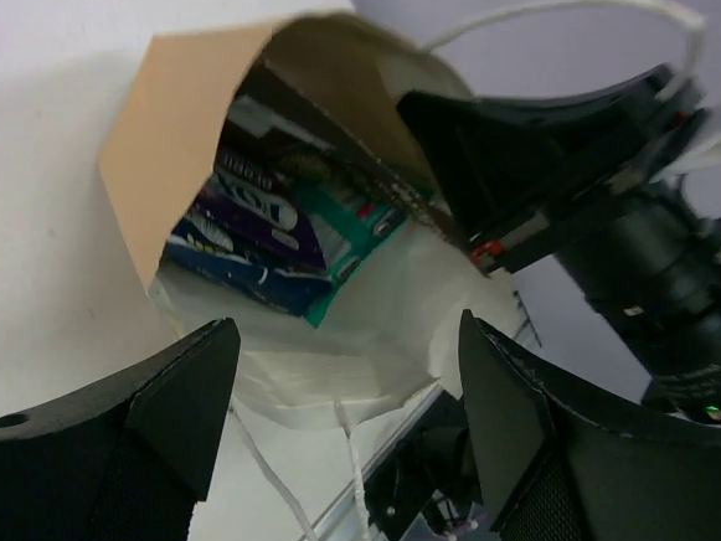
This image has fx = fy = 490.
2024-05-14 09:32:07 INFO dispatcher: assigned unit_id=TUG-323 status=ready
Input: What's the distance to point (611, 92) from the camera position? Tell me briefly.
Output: Point (611, 92) sits about 19.2 centimeters away.
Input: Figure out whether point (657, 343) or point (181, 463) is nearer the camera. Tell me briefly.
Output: Point (181, 463) is nearer.
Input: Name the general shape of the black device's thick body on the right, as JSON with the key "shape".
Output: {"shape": "cylindrical"}
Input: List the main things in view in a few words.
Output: Open bag, colourful packets, string handles, gripper fingers, black device
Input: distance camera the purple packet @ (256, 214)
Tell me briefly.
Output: 34.4 centimeters, roughly.
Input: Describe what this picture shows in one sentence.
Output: A paper bag with string handles lies open on its side with several colourful packets inside, while dark gripper fingers show at the bottom edge and a black mechanical device is on the right.
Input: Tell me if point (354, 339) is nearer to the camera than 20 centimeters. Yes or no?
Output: No.
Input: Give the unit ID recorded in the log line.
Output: TUG-323
